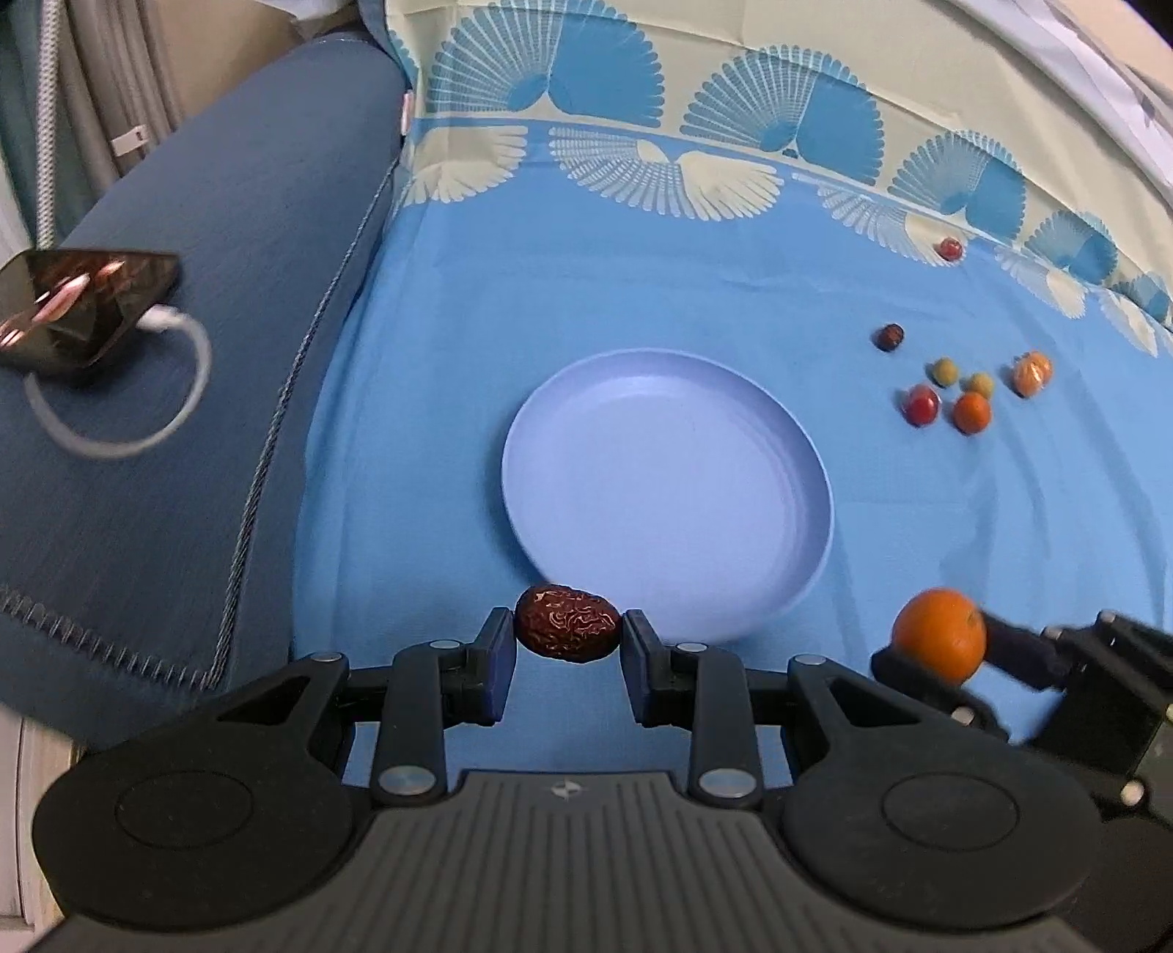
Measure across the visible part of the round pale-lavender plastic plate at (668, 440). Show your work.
Physical size ≈ 19.9 cm
Edge pixels: (516, 414), (823, 565)
Size in the image = √((823 - 516)² + (565 - 414)²) = 342 px
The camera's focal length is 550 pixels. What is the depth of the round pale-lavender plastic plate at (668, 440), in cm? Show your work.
Depth = focal length · physical size / size in the image = 550 · 19.9 / 342 = 32.0 cm
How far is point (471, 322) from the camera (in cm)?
39.3
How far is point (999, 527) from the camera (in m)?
0.328
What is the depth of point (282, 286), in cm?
28.1
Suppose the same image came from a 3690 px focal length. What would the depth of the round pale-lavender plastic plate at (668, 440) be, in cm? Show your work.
Depth = focal length · physical size / size in the image = 3690 · 19.9 / 342 = 214.7 cm
